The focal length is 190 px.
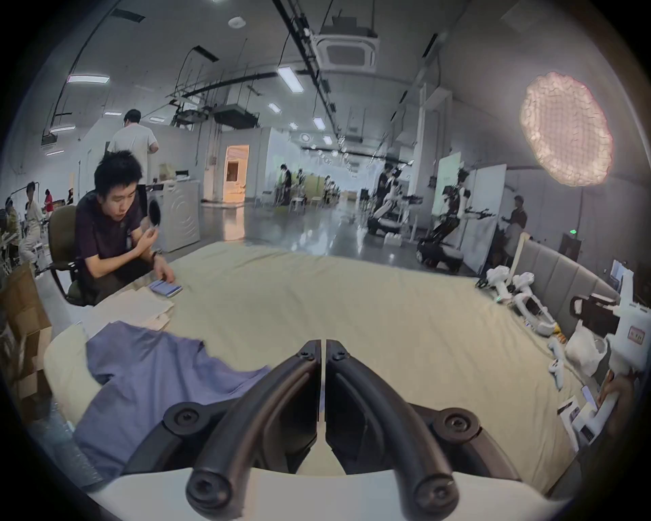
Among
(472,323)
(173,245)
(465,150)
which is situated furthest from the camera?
(465,150)

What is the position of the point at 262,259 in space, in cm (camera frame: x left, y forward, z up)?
(29.8, 87.1, 0.5)

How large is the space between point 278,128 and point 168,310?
770.0 centimetres

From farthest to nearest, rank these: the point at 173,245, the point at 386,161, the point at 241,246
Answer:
the point at 386,161, the point at 173,245, the point at 241,246

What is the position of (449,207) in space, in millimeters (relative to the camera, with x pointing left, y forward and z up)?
(-1833, 2420, 795)

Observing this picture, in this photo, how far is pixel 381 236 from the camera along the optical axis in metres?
3.88

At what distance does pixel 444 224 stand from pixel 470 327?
2.36 metres

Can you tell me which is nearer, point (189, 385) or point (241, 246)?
point (189, 385)

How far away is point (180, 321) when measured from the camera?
401 millimetres

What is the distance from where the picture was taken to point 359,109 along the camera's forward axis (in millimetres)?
5419

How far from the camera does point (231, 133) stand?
5.66 meters

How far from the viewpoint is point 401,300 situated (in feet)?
2.23

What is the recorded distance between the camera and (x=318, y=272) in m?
0.83

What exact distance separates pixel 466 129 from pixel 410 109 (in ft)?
6.79

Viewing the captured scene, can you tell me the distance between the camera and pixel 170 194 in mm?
1607

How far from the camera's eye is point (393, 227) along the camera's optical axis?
3775mm

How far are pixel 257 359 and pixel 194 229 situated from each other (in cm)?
244.1

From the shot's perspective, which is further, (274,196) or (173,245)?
(274,196)

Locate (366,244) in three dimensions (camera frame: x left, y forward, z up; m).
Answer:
(-0.720, 3.352, 0.296)

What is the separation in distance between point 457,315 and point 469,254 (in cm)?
284.2

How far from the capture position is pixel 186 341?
341mm

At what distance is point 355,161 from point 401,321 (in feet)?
23.15

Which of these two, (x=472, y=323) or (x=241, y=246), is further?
(x=241, y=246)
